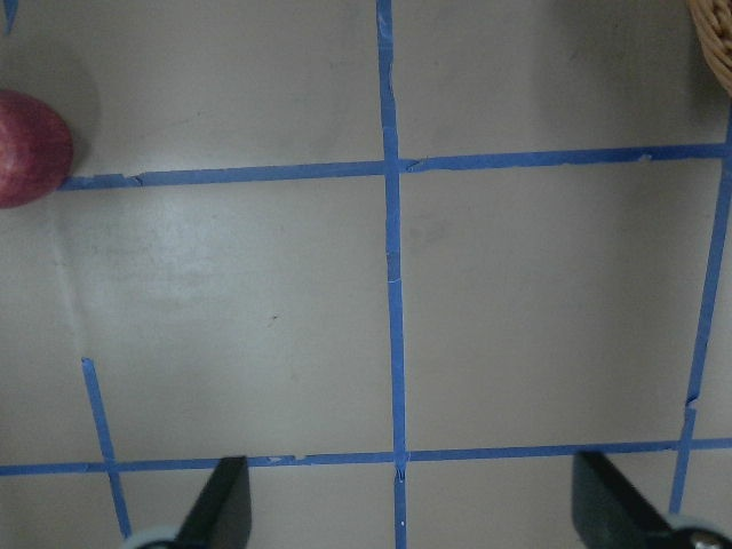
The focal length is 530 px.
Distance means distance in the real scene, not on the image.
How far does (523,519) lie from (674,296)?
0.753 feet

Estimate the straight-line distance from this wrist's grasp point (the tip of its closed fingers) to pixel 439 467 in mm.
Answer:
311

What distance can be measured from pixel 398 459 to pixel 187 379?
0.19 metres

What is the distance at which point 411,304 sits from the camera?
15.88 inches

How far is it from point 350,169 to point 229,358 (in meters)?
0.18

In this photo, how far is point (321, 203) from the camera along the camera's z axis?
14.94 inches

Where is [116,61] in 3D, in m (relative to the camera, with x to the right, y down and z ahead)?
(-0.167, -0.142, 0.352)

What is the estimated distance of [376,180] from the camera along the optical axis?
374 mm

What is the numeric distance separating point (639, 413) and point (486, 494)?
5.66 inches

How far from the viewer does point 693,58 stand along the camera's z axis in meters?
0.35

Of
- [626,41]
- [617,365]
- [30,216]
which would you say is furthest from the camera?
[617,365]

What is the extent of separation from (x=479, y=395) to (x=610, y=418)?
110mm

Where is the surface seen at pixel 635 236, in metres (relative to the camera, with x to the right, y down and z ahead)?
(0.194, -0.028, 0.386)

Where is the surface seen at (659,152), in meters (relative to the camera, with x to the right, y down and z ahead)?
(0.201, -0.084, 0.367)

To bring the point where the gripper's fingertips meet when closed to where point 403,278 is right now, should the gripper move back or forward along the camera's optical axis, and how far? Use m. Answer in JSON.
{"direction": "forward", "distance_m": 0.237}

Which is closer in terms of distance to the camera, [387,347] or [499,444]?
[387,347]

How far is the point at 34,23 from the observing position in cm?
34.5

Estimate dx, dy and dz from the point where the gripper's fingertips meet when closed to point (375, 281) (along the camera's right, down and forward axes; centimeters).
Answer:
(-0.6, -5.2, 23.8)

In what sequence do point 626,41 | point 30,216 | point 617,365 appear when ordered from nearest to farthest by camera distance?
1. point 626,41
2. point 30,216
3. point 617,365

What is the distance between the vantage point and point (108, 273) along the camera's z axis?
1.305 ft

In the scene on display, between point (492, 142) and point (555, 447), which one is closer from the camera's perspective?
point (492, 142)

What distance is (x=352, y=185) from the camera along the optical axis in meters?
0.38

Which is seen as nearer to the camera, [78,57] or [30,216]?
[78,57]

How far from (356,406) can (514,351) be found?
13.3 centimetres

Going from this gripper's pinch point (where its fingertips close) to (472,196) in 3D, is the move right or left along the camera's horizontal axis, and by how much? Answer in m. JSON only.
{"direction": "right", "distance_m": 0.062}

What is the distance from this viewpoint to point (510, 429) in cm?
43.7

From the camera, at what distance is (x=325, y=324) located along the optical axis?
0.41 metres
